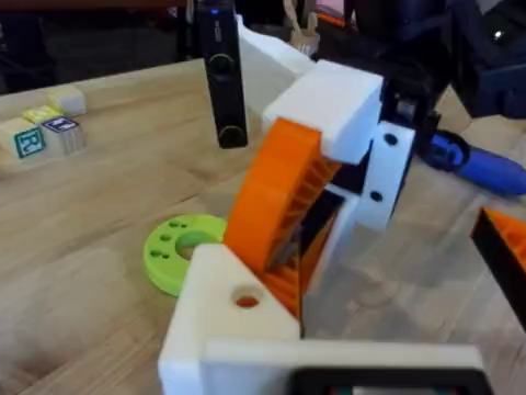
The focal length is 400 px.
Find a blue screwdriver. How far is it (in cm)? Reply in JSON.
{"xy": [496, 173], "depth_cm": 52.7}
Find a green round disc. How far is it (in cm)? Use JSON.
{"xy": [186, 230], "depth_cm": 36.1}
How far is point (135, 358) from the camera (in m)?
0.279
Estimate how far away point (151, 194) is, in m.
0.420
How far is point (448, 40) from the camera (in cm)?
23.9
